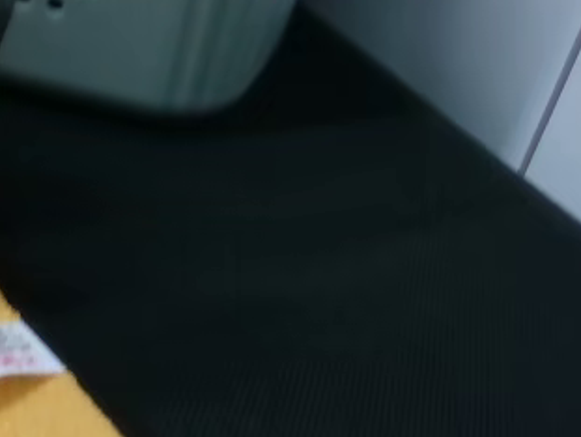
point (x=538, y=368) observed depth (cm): 34.3
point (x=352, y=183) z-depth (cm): 40.5
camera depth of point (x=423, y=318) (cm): 34.8
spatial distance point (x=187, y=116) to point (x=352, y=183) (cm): 6.4
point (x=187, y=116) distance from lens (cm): 40.7
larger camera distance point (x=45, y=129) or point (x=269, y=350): point (x=45, y=129)
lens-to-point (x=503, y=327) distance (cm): 35.6
